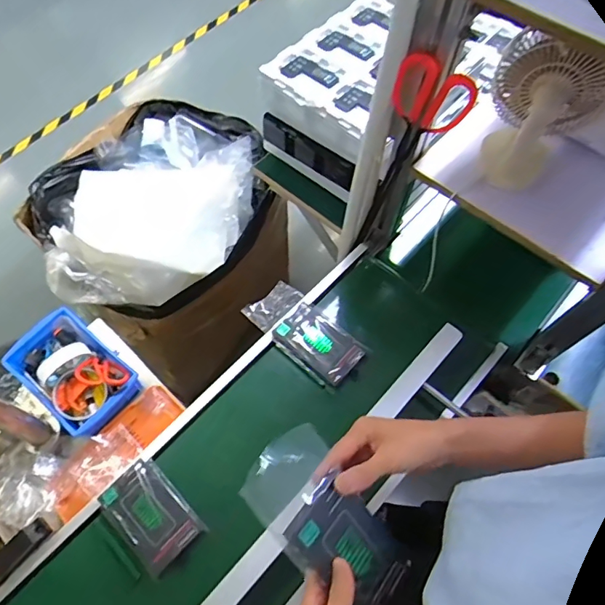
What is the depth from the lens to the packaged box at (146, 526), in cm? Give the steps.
Edge pixels: (117, 478), (179, 556)
Real span parallel to the image plane ≈ 13.8 cm
Span in pixels = √((179 - 117)² + (556 - 478)²) = 100 px
Focal length ≈ 480 px
Distance from the camera = focal length · real span / span in pixels = 480 · 13.8 / 100 = 66.2 cm
